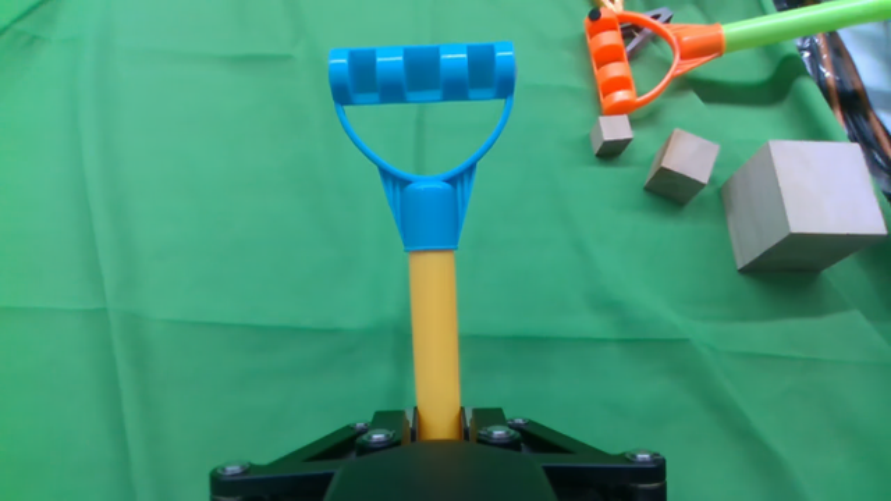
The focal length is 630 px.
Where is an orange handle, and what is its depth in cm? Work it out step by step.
Pixel: (698, 43)
Endpoints: (593, 65), (724, 41)
Apparent size = √((724 − 593)² + (65 − 41)²) = 133 px
Actual size ≈ 8.6 cm
Distance from the camera = focal length × actual size ÷ apparent size = 630 × 8.6 ÷ 133 = 40.7 cm
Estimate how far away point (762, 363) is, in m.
0.378
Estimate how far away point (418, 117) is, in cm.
42.2
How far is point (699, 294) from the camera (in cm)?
39.2
